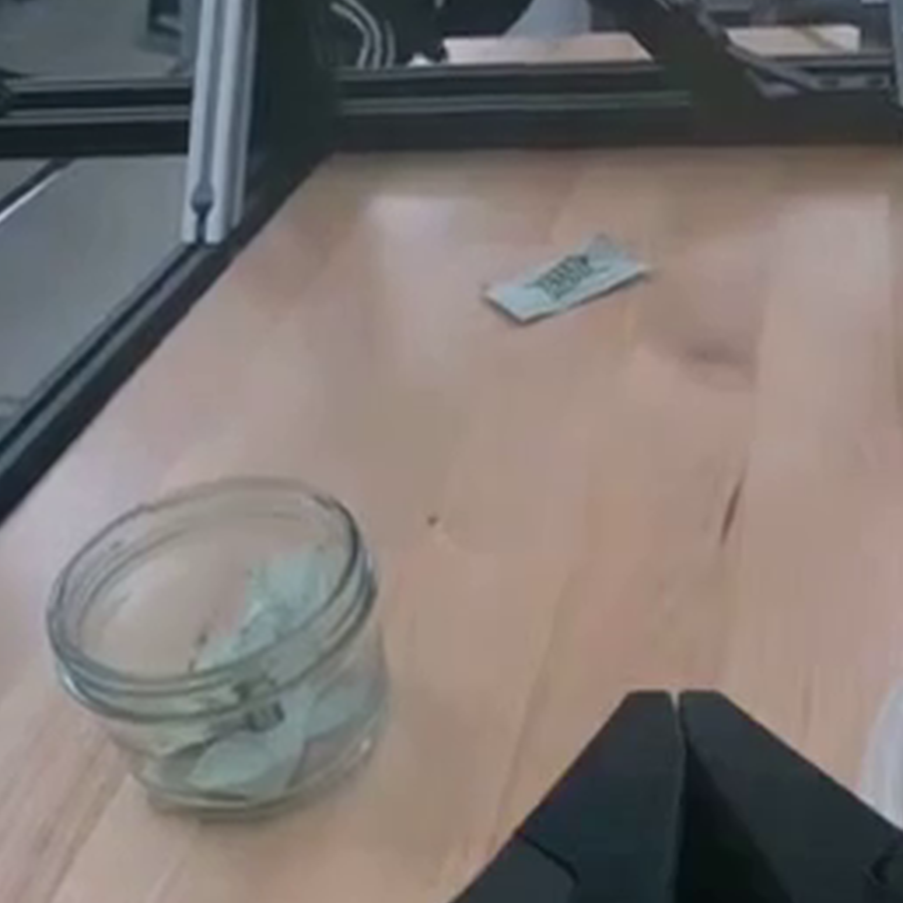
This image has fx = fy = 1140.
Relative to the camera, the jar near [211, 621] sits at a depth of 27.2 cm.
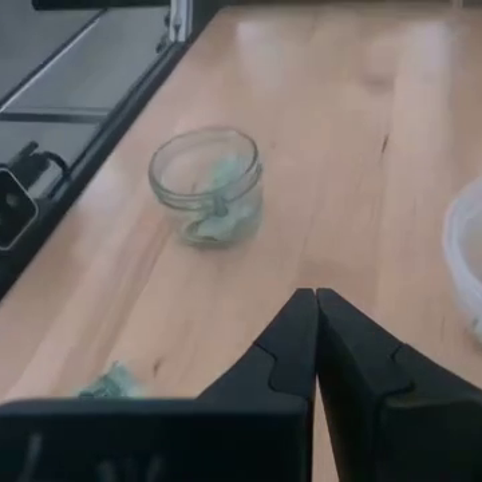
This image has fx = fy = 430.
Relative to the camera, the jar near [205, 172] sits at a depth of 28.7 cm.
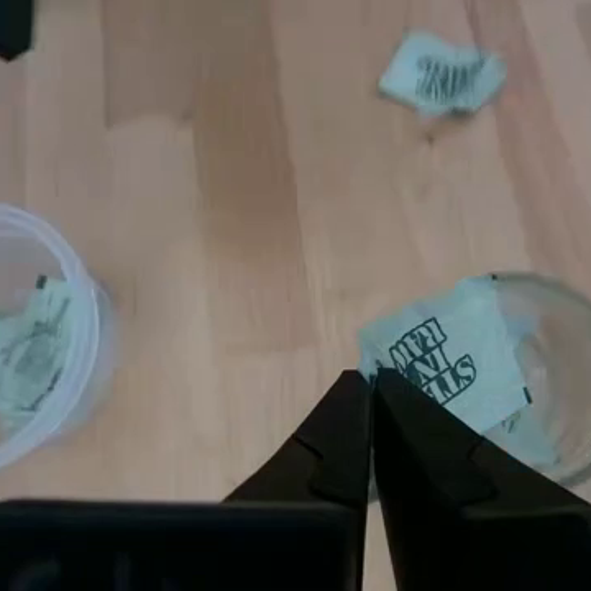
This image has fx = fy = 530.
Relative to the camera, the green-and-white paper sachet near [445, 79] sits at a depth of 25.0 cm.
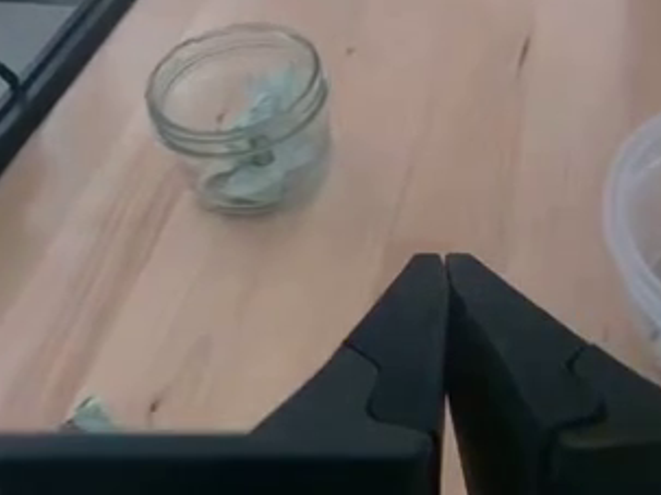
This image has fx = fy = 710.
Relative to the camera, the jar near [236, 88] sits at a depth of 29.9 cm.
